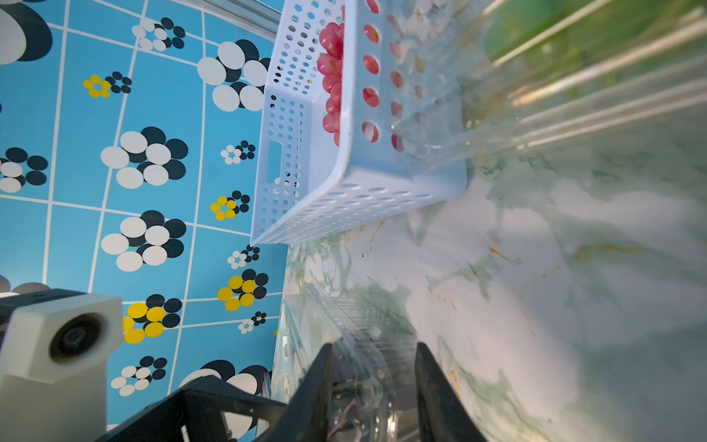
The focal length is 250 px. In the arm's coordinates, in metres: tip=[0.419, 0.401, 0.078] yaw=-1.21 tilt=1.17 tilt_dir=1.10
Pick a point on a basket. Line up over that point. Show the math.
Basket: at (325, 188)
Where the gripper would land: (368, 357)
Error right in the image ≈ -0.008 m
Error up in the image ≈ 0.065 m
Image right, in the arm's axes = (cos(yaw), sin(yaw)) = (cos(-1.21), sin(-1.21)) = (0.353, -0.936)
Image up, in the arm's axes = (-sin(yaw), cos(yaw)) = (0.936, 0.353)
Move = error right × image right + error up × image up = -0.008 × (0.353, -0.936) + 0.065 × (0.936, 0.353) = (0.058, 0.030) m
Target = tip + move = (0.419, 0.401) + (0.058, 0.030) = (0.477, 0.431) m
Length of the move = √(0.058² + 0.030²) = 0.065 m
Lined up already (within 0.02 m)? 0.065 ≥ 0.02, so no
